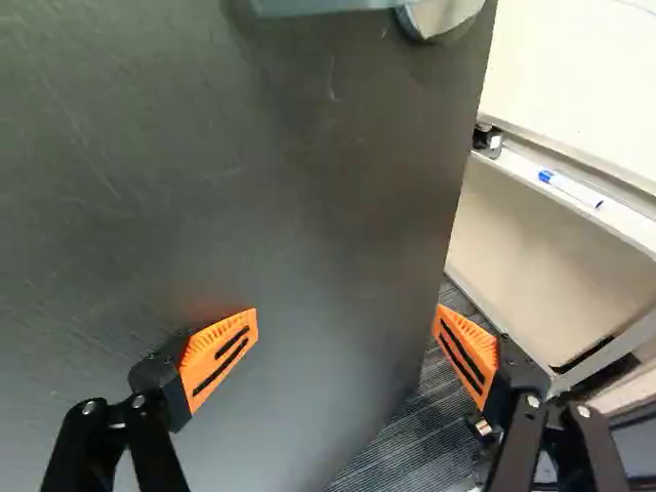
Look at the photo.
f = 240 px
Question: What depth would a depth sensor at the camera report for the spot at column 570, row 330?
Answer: 712mm

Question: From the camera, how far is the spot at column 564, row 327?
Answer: 728mm

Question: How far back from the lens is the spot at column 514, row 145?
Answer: 563mm

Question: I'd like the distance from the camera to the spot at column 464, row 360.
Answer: 139mm

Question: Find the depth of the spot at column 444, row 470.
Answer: 713mm

